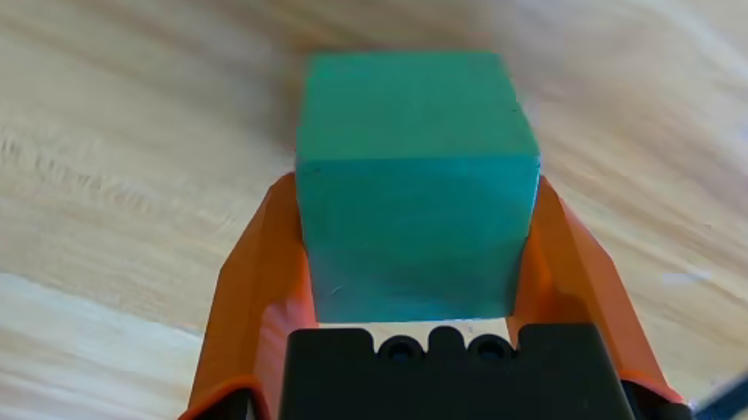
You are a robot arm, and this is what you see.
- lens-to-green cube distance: 4.0 in
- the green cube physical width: 1.6 in
